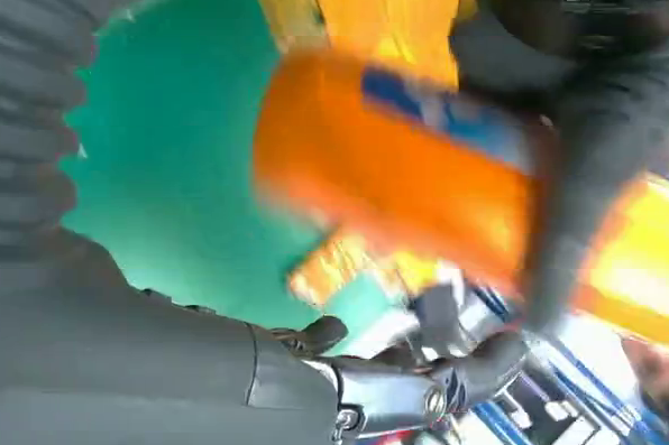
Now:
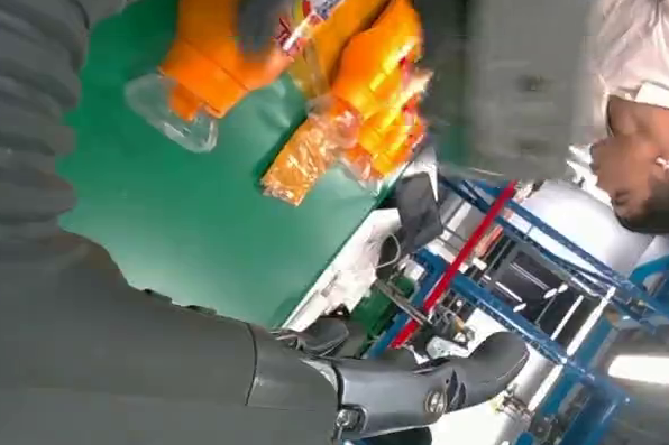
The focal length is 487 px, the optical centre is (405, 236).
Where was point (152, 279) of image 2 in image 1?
hidden
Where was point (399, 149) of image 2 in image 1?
[431, 267]
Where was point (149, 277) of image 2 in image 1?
hidden
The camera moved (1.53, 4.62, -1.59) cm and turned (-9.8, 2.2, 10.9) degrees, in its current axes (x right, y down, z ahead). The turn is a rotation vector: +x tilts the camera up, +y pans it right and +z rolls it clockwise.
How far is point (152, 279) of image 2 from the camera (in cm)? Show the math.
In image 1: hidden, so can't triangulate
Depth ≈ 51.7 cm
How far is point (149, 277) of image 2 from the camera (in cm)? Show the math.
In image 1: hidden, so can't triangulate
Depth ≈ 51.2 cm
